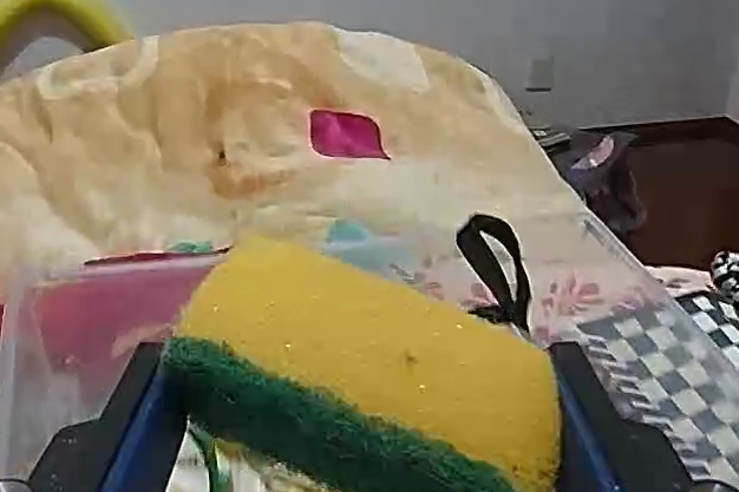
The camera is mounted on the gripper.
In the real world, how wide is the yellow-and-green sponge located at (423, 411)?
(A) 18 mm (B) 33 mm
B
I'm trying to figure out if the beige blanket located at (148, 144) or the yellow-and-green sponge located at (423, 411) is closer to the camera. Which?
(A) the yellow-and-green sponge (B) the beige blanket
A
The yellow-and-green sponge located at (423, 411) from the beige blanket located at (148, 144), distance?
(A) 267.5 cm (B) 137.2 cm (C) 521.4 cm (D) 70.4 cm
D
